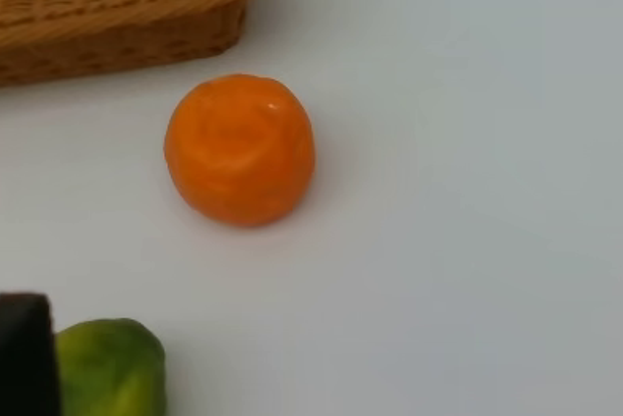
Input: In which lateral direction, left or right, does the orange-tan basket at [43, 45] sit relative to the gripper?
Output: left
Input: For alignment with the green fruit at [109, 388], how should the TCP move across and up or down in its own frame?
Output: 3.6 inches left and 6.6 inches down
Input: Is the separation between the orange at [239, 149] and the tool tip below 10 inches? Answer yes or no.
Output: no
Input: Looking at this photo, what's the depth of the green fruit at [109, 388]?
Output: 14.3 inches
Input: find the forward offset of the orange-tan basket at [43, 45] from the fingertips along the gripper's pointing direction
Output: 15.1 inches
